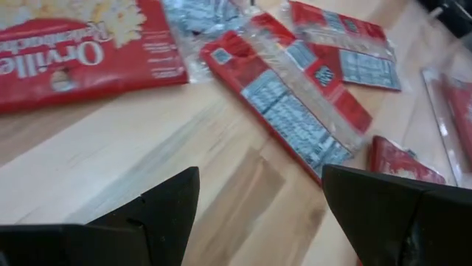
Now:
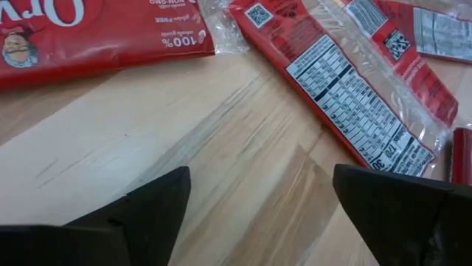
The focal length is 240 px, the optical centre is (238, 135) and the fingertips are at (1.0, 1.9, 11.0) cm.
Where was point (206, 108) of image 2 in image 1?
[182, 119]
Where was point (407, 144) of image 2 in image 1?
[331, 145]
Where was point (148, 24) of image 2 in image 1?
[143, 63]
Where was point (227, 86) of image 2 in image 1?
[198, 104]
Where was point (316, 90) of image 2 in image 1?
[262, 107]
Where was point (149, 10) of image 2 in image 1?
[144, 54]
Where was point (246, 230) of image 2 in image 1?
[210, 204]
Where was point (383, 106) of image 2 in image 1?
[312, 119]
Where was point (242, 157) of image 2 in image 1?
[208, 154]
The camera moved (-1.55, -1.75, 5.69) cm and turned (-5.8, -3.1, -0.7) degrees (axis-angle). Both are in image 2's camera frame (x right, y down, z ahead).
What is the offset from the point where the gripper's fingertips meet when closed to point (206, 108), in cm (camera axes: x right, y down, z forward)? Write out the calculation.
In image 1: (182, 119)
Lens distortion: small
Corrected for the turn = (182, 119) rotated by (5.8, 3.1, 0.7) degrees = (195, 94)
Shift in y = 94 - 108 = -14 px
Pixels from centre = 94 - 135 = -41 px
Depth = (focal length · move down - pixels from centre · move ahead) / shift = (240 · (-1.75) - (-41) · 5.69) / (-14) = (-420 - (-233.29)) / (-14) = -186.71 / (-14) = 13.3 cm
Right of the camera = (x - centre x) · depth / focal length = (206 - 238) · 13.3 / 240 = -1.8 cm
Down from the camera = (y - centre y) · depth / focal length = (108 - 135) · 13.3 / 240 = -1.5 cm
From the fingertips = (right, down, depth) - fingertips = (-1.8, -1.5, 13.3) - (1.0, 1.9, 11.0) = (-2.8, -3.4, 2.3) cm
Between the fingers? no
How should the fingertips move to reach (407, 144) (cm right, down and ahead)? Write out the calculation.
In image 1: (331, 145)
Lens distortion: small
Corrected for the turn = (331, 145) rotated by (5.8, 3.1, 0.7) degrees = (346, 122)
Shift in x = 346 - 407 = -61 px
Pixels from centre = 346 - 238 = 108 px
Depth = (focal length · move right - pixels from centre · move ahead) / shift = (240 · (-1.55) - 108 · 5.69) / (-61) = (-372 - 614.52) / (-61) = -986.52 / (-61) = 16.2 cm
Right of the camera ≈ 11.6 cm
Down from the camera ≈ 0.6 cm
From the fingertips = (right, down, depth) - fingertips = (11.6, 0.6, 16.2) - (1.0, 1.9, 11.0) = (10.6, -1.3, 5.2) cm
Between the fingers? no
